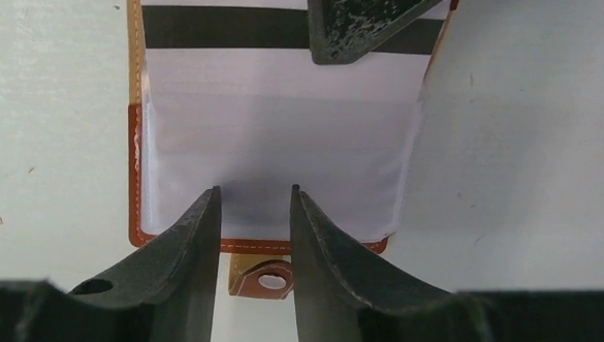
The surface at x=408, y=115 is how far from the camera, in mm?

147 millimeters

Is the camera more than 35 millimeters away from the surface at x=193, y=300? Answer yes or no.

yes

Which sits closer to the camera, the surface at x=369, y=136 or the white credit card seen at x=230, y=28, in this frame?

the white credit card seen at x=230, y=28

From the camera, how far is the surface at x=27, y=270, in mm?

168 millimeters

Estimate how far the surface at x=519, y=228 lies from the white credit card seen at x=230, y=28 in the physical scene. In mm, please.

156 millimeters

